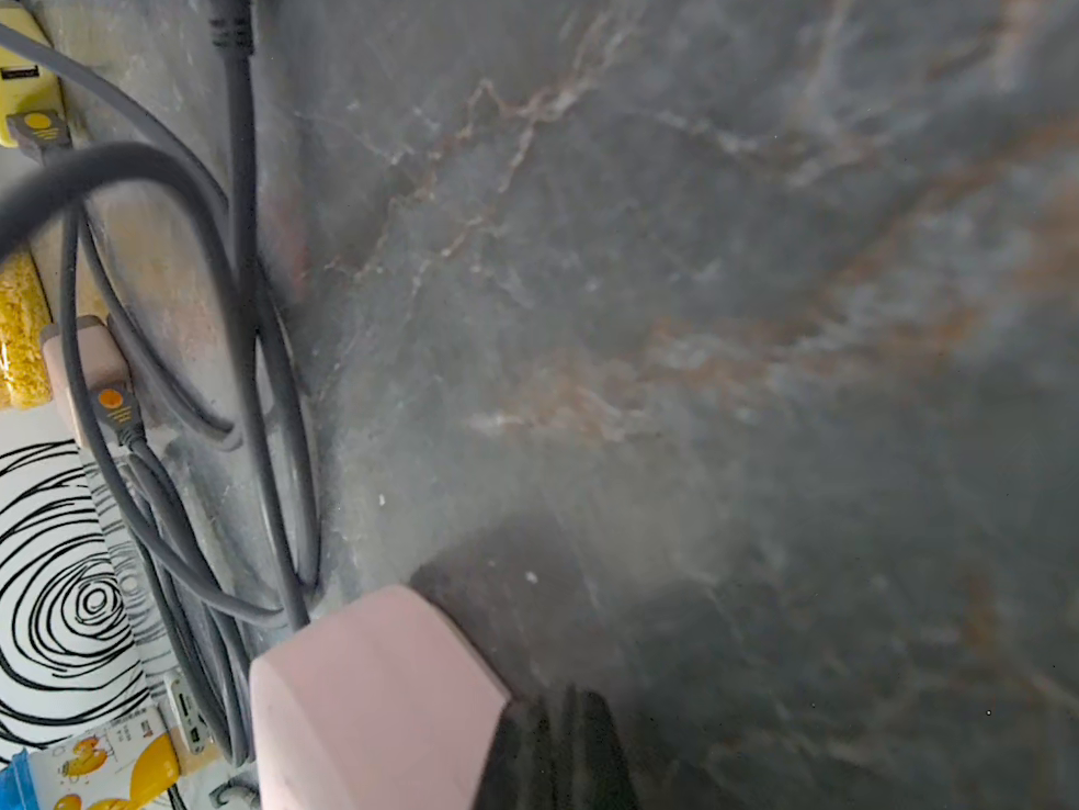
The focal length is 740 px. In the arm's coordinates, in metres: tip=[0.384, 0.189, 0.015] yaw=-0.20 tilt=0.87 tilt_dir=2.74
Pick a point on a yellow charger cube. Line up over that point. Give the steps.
Yellow charger cube: at (8, 85)
Spot straight below the gripper: (600, 703)
Gap right in the picture ~ -0.305 m
Gap up in the picture ~ 0.068 m
Picture right, in the arm's axes = (cos(yaw), sin(yaw)) = (cos(-0.20), sin(-0.20)) = (0.980, -0.199)
Picture up, in the arm's axes = (-sin(yaw), cos(yaw)) = (0.199, 0.980)
Move = gap right * picture right + gap up * picture up = -0.305 * (0.980, -0.199) + 0.068 * (0.199, 0.980) = (-0.285, 0.127) m
Goal = tip + move = (0.384, 0.189) + (-0.285, 0.127) = (0.099, 0.316) m
Length of the move = sqrt((-0.285)**2 + 0.127**2) = 0.312 m
Lined up before the move (within 0.02 m)? 0.312 >= 0.02, so no
